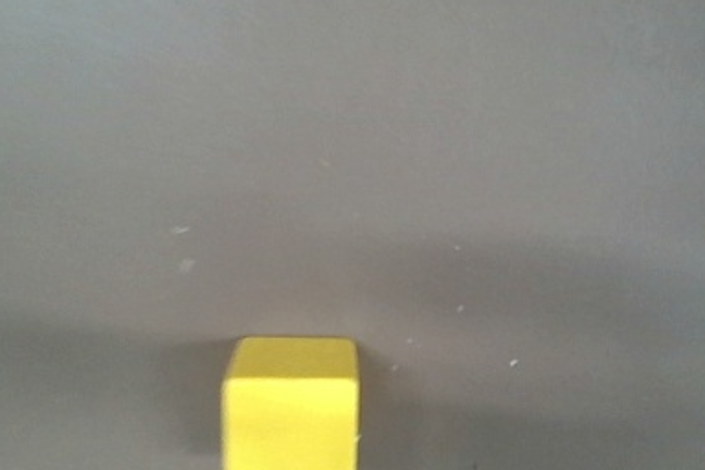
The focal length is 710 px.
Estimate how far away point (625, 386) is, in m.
0.315
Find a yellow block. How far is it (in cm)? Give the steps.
Position in the image: (289, 388)
Endpoints: (223, 418), (357, 418)
Span in pixels = 357 - 223 = 134 px
Physical span: about 5.0 cm
Depth = focal length * physical span / span in pixels = 710 * 5.0 / 134 = 26.5 cm
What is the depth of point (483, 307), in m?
0.306
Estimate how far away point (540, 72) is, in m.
0.286
